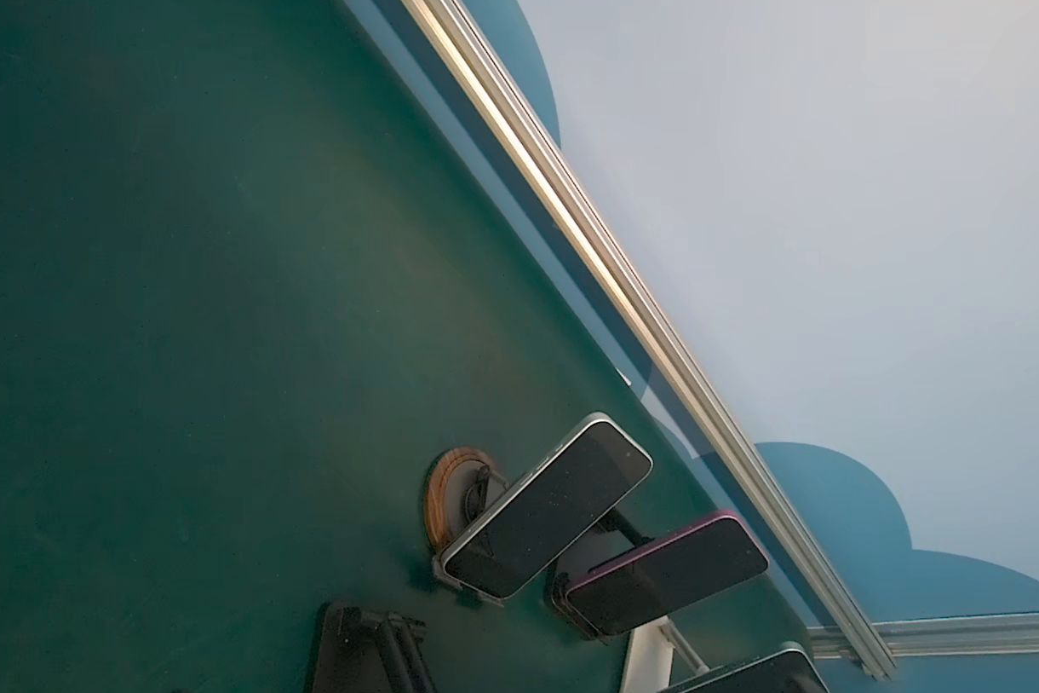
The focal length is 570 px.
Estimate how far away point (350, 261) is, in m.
0.40
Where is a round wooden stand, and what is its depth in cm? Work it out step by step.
Location: (448, 503)
Endpoints: (423, 521), (489, 456)
Size in pixels = sqrt((489 - 423)^2 + (521 - 456)^2) = 93 px
Real size: about 6.9 cm
Distance from the camera = focal length * real size / size in pixels = 570 * 6.9 / 93 = 42.3 cm
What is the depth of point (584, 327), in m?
0.61
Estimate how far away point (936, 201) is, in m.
0.46
